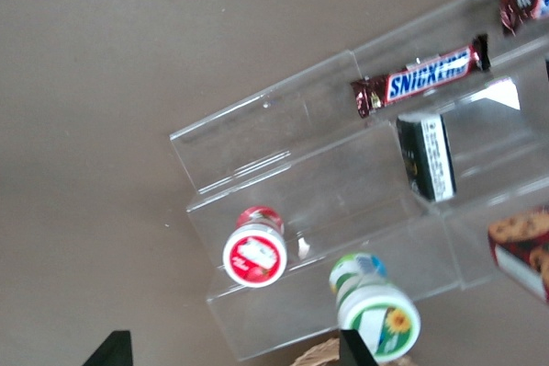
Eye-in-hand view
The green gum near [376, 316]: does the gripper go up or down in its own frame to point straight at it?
Down.
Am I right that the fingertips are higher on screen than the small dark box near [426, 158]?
No.
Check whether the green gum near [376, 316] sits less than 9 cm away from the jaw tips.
No.
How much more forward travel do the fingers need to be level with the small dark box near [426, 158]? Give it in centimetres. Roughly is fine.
16 cm.
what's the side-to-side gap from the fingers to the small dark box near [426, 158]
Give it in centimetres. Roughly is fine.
Right by 15 cm.
